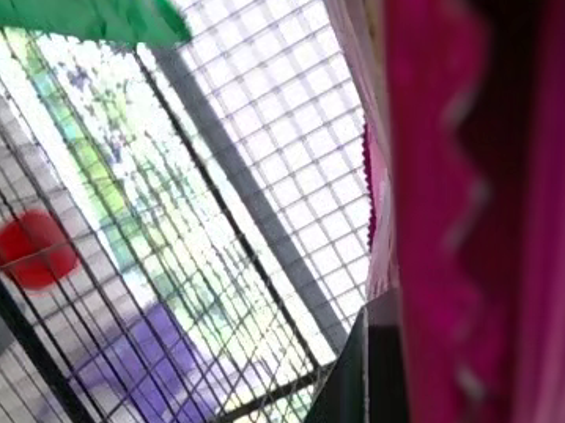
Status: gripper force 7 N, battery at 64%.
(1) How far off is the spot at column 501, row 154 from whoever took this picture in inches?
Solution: 1.5 inches
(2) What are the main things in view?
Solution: Wire mesh, a window, and pink, green, red and purple items
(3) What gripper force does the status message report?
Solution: The gripper force is 7 N.
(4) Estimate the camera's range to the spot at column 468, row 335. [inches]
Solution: 1.7 inches
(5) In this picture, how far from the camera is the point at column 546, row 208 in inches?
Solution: 1.5 inches
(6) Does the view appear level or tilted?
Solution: Tilted
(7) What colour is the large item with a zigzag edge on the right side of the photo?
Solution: Bright pink
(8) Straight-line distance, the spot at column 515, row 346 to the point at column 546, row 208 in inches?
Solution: 0.4 inches
